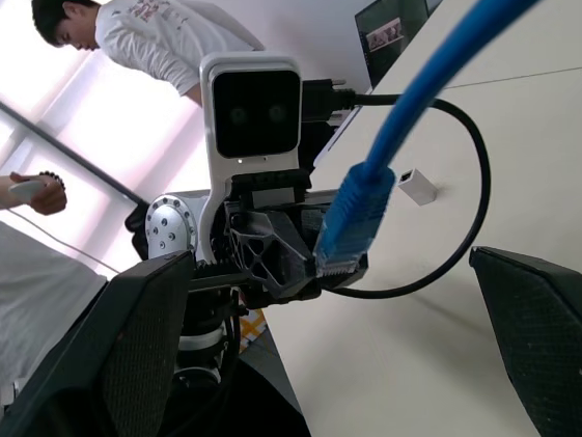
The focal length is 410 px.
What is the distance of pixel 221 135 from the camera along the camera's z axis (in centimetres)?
18.7

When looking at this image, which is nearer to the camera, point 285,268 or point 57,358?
point 57,358

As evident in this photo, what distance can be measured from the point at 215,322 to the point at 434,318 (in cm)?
16.2

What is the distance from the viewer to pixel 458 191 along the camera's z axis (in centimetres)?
36.4

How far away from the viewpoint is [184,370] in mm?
320

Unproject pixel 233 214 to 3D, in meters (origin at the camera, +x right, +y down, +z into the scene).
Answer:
(-0.025, -0.002, 0.178)

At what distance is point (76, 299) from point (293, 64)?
0.890m

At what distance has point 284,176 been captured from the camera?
18.6cm

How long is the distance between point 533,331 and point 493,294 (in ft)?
0.052

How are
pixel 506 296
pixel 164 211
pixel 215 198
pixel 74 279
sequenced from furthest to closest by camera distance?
pixel 74 279
pixel 164 211
pixel 215 198
pixel 506 296

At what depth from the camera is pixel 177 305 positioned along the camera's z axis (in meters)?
0.091

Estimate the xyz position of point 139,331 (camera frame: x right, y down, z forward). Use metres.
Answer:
(-0.025, 0.019, 0.068)

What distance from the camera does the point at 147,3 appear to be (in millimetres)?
1317

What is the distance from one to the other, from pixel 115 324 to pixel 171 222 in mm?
220

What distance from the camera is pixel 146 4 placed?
131.4 cm

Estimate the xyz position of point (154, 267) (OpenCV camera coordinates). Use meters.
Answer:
(-0.029, 0.010, 0.086)

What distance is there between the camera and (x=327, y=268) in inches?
5.19

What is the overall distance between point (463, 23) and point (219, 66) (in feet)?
0.441

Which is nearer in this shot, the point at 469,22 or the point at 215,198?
the point at 469,22

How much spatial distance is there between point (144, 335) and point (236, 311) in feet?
0.825

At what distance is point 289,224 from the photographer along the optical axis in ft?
0.528

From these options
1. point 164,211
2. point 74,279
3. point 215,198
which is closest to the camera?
point 215,198
